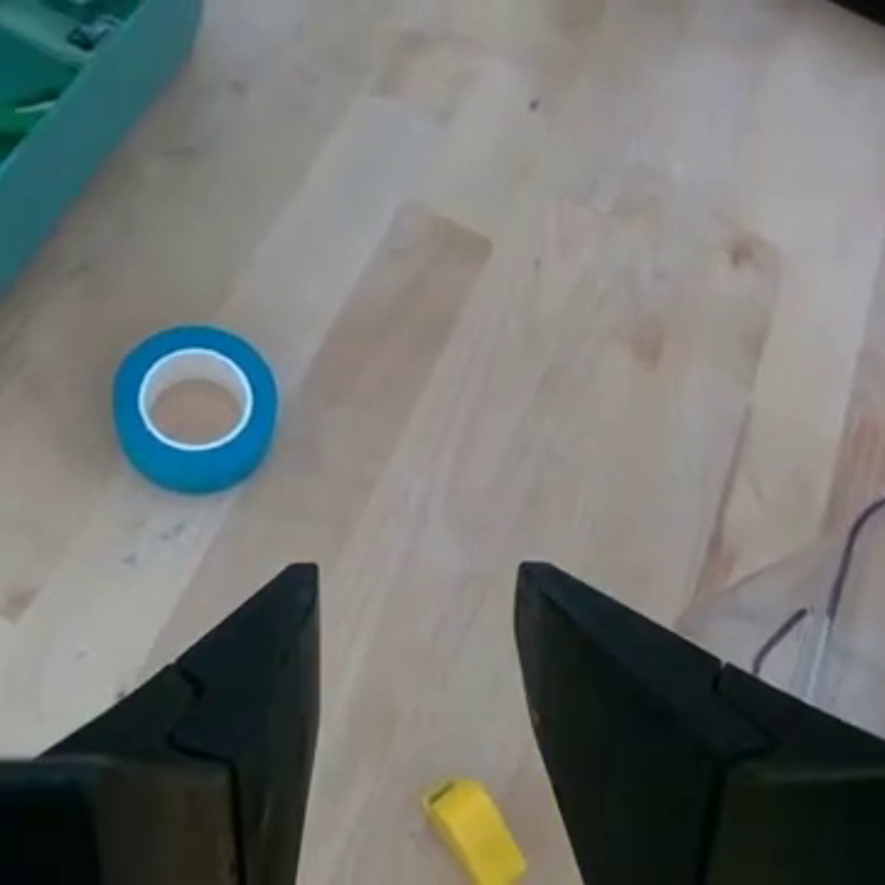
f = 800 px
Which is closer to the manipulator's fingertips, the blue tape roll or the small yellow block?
The small yellow block.
